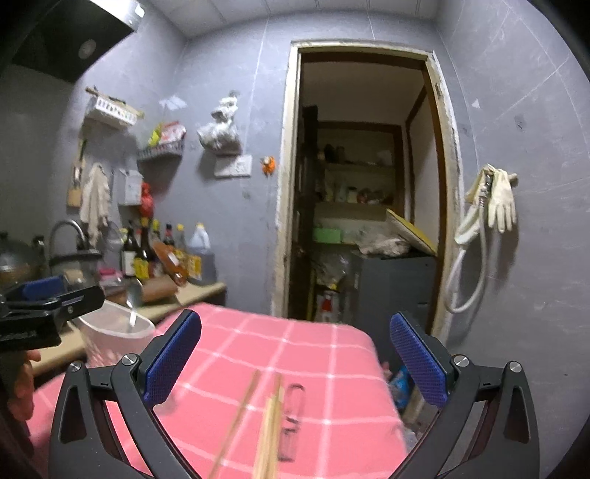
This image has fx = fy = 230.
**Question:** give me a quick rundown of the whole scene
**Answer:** It's a kitchen with grey walls, with a cloth-covered table in front holding thin wooden sticks and a metal utensil. A counter on the left has bottles, a faucet and a whitish container with a spoon in it. At the back, a doorway leads to a space with stocked shelves.

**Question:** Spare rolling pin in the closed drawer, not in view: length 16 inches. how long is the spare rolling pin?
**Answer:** 16 inches

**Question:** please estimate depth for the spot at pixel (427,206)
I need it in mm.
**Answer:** 1417 mm

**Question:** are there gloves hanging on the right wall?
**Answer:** Yes, light-coloured ones.

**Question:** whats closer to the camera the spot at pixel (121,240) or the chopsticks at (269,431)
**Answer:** the chopsticks at (269,431)

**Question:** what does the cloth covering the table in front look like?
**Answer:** It's pink with a grid of white lines.

